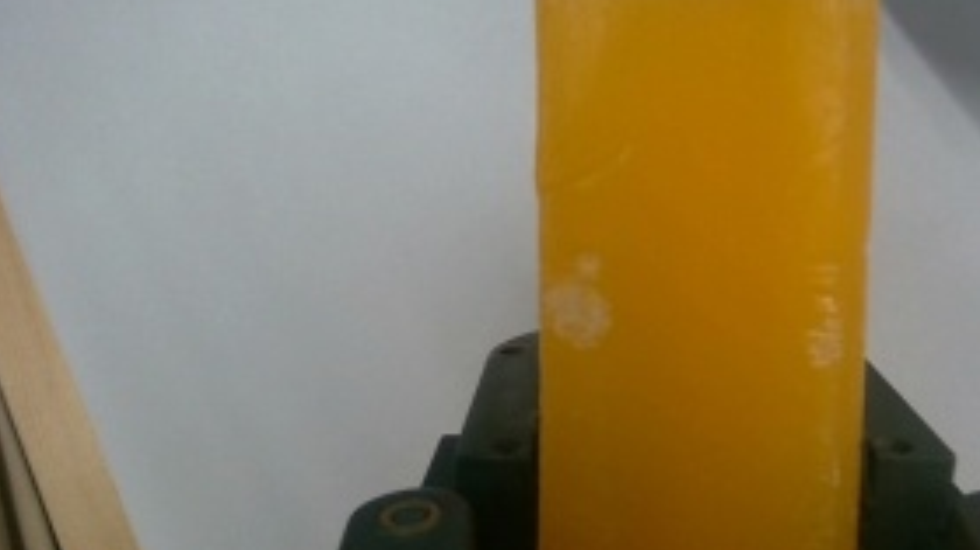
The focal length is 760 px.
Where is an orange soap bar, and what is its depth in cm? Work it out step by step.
Location: (705, 64)
Edges: (544, 357), (862, 357)
Size in the image = 862 − 544 = 318 px
Real size ≈ 3.0 cm
Depth = focal length × real size / size in the image = 760 × 3.0 / 318 = 7.2 cm
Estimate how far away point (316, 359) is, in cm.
20.3
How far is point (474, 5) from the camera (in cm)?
21.6
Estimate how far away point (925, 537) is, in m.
0.077
